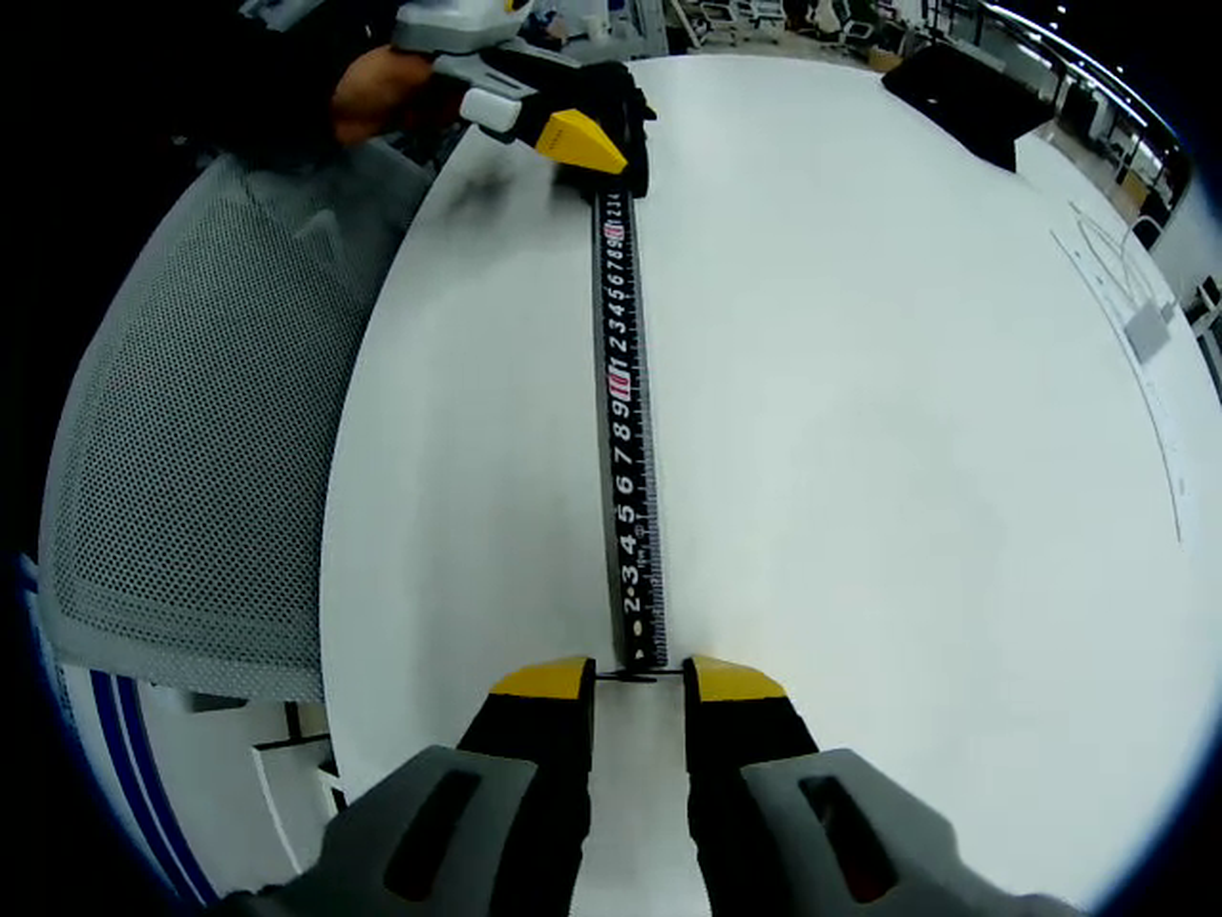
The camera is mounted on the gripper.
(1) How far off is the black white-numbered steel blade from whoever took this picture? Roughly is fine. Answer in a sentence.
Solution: I'd estimate 0.14 m.
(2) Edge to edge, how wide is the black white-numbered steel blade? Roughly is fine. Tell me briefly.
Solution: Best guess: 0.02 m.
